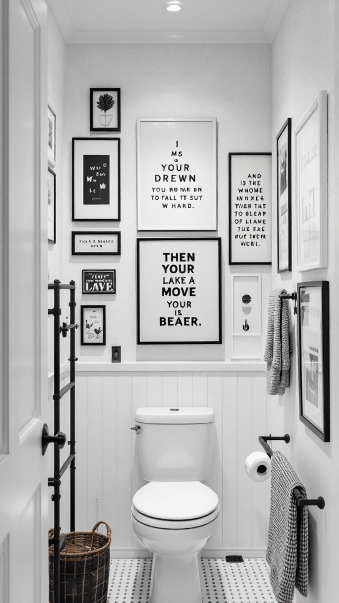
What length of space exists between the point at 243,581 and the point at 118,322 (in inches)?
53.4

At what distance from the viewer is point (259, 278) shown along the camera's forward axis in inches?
103

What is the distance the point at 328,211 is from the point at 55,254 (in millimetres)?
1336

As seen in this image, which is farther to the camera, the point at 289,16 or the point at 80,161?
the point at 80,161

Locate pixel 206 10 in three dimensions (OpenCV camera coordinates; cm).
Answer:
(17, -132, 233)

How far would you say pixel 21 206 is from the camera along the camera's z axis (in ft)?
3.69

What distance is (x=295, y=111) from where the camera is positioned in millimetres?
2059

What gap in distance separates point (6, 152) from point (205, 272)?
1695 mm

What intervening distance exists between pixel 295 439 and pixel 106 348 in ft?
3.48

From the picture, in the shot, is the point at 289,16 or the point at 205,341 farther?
the point at 205,341

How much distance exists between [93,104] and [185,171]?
57 centimetres

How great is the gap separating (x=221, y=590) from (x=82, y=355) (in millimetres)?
1265

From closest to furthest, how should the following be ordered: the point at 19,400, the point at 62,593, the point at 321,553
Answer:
the point at 19,400
the point at 321,553
the point at 62,593

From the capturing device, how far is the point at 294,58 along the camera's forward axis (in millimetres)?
2061

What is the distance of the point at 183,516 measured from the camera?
77.7 inches

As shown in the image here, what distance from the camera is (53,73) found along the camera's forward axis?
2.31m

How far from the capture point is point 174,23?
2430mm

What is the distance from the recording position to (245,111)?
261 cm

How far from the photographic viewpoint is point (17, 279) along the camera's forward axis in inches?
43.1

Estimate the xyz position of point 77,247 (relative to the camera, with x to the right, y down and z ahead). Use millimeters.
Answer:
(-468, -279, 2621)

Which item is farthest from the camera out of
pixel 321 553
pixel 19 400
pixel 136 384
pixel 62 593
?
pixel 136 384

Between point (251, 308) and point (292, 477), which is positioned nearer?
point (292, 477)

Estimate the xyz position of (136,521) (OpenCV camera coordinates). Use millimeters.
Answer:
(-134, 884, 2061)
